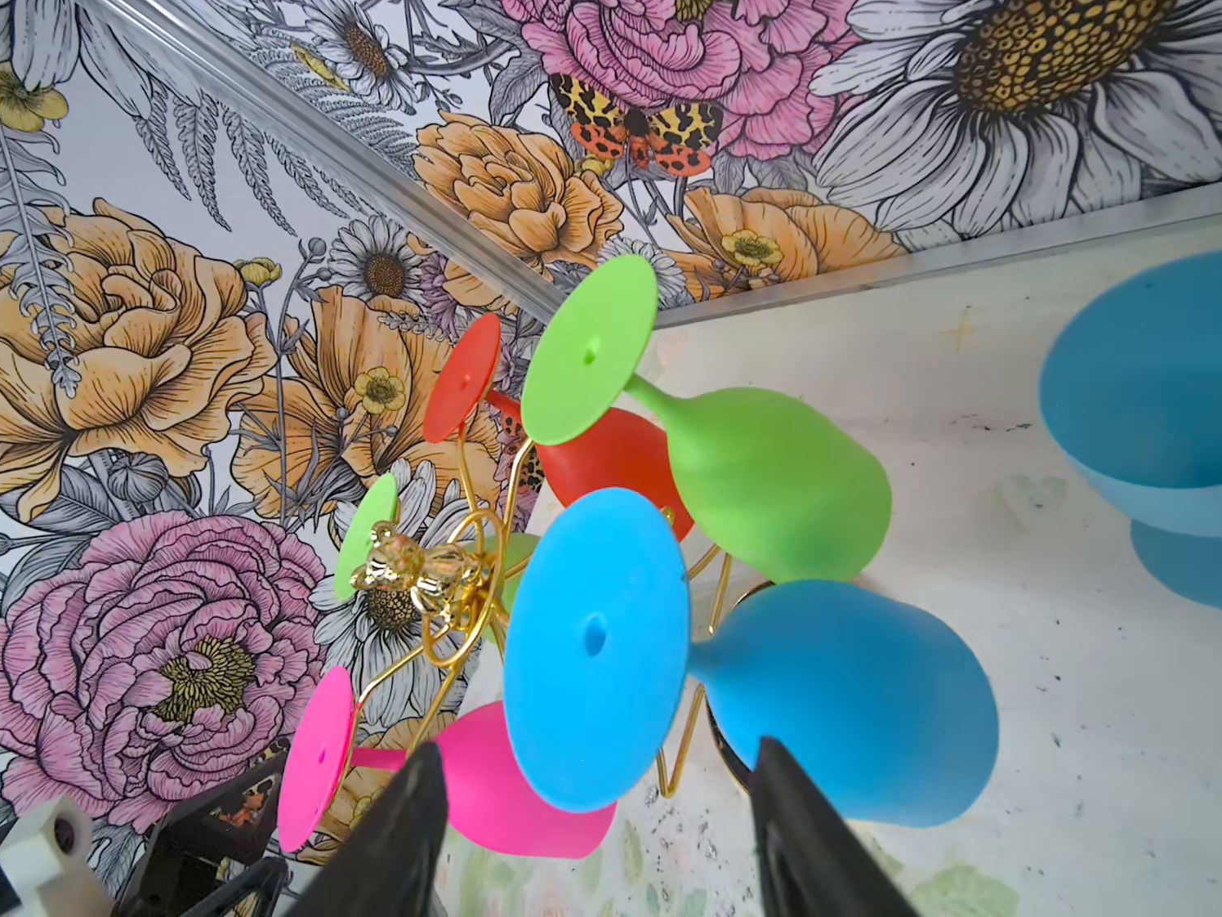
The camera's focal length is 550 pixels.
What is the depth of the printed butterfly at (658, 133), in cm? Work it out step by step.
Physical span ≈ 13.3 cm
Edges: (572, 116), (713, 144)
Span in pixels = sqrt((713 - 572)^2 + (144 - 116)^2) = 144 px
Depth = focal length * physical span / span in pixels = 550 * 13.3 / 144 = 50.8 cm
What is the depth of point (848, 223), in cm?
49.9
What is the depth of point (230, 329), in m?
0.63
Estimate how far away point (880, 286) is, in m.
0.49
